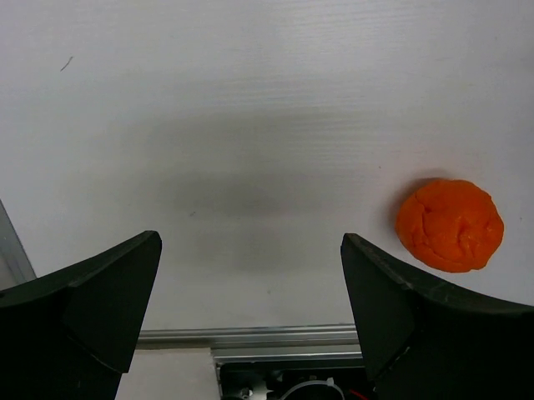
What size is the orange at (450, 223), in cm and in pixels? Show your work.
Actual span ≈ 6.3 cm
Edges: (425, 263), (475, 185)
Span in pixels = √((475 − 425)² + (263 − 185)²) = 93 px
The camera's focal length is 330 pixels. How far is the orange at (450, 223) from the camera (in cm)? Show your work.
Depth = focal length × actual span ÷ span in pixels = 330 × 6.3 ÷ 93 = 22.4 cm
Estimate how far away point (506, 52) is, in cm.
21.0
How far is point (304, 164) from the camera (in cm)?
24.8
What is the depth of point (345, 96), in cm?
22.5
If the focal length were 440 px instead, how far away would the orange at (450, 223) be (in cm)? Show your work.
Depth = focal length × actual span ÷ span in pixels = 440 × 6.3 ÷ 93 = 29.8 cm
